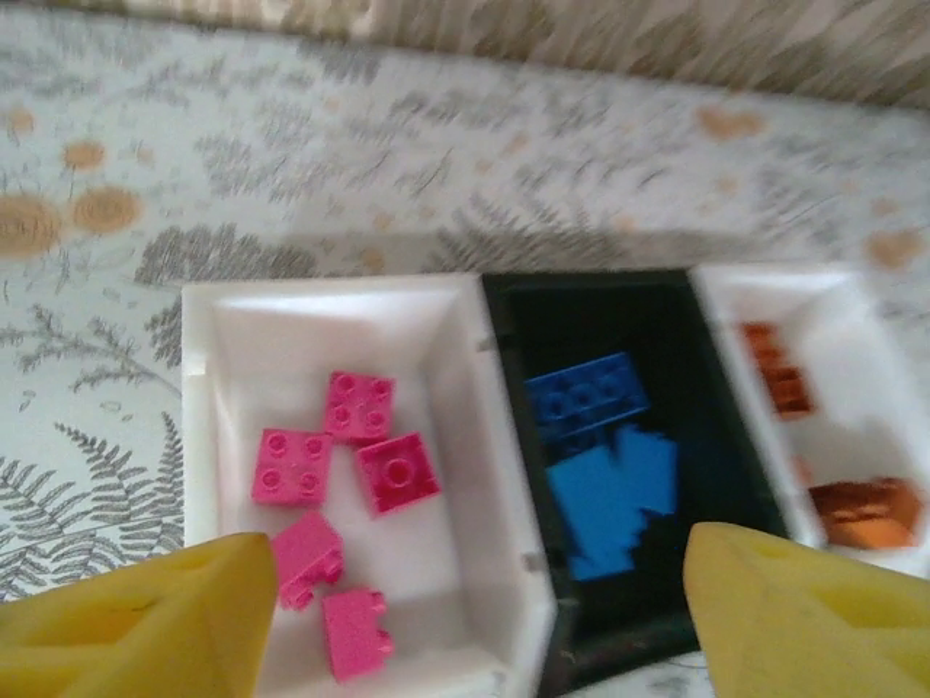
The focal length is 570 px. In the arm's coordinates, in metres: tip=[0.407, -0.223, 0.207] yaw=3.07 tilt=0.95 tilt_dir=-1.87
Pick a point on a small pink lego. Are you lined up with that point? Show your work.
Small pink lego: pixel (359, 647)
Where the gripper would land if lowered vertically: (363, 602)
Offset right in the picture: about 0.000 m
Offset up in the picture: about -0.016 m
Picture right, in the arm's axes = (cos(yaw), sin(yaw)) = (cos(3.07), sin(3.07)) = (-0.997, 0.072)
Picture up, in the arm's axes = (-sin(yaw), cos(yaw)) = (-0.072, -0.997)
Move = offset right * picture right + offset up * picture up = 0.000 * (-0.997, 0.072) + (-0.016) * (-0.072, -0.997) = (0.001, 0.016) m
Target = tip + move = (0.407, -0.223) + (0.001, 0.016) = (0.408, -0.207) m
Length of the move = sqrt(0.001^2 + 0.016^2) = 0.016 m
Lined up (within 0.02 m)? 0.016 < 0.02, so yes
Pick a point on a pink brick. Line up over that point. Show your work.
Pink brick: pixel (292, 464)
Where the gripper would land if lowered vertically: (363, 602)
Offset right in the picture: about -0.034 m
Offset up in the picture: about 0.057 m
Picture right, in the arm's axes = (cos(yaw), sin(yaw)) = (cos(3.07), sin(3.07)) = (-0.997, 0.072)
Picture up, in the arm's axes = (-sin(yaw), cos(yaw)) = (-0.072, -0.997)
Move = offset right * picture right + offset up * picture up = -0.034 * (-0.997, 0.072) + 0.057 * (-0.072, -0.997) = (0.030, -0.059) m
Target = tip + move = (0.407, -0.223) + (0.030, -0.059) = (0.437, -0.282) m
Length of the move = sqrt(0.030^2 + (-0.059)^2) = 0.066 m
Lined up before the move (within 0.02 m)? 0.066 >= 0.02, so no
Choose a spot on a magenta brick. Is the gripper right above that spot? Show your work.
Magenta brick: pixel (308, 548)
Where the gripper would land if lowered vertically: (363, 602)
Offset right in the picture: about -0.024 m
Offset up in the picture: about 0.020 m
Picture right, in the arm's axes = (cos(yaw), sin(yaw)) = (cos(3.07), sin(3.07)) = (-0.997, 0.072)
Picture up, in the arm's axes = (-sin(yaw), cos(yaw)) = (-0.072, -0.997)
Move = offset right * picture right + offset up * picture up = -0.024 * (-0.997, 0.072) + 0.020 * (-0.072, -0.997) = (0.022, -0.022) m
Target = tip + move = (0.407, -0.223) + (0.022, -0.022) = (0.429, -0.245) m
Length of the move = sqrt(0.022^2 + (-0.022)^2) = 0.031 m
Lined up (within 0.02 m)? 0.031 >= 0.02, so no
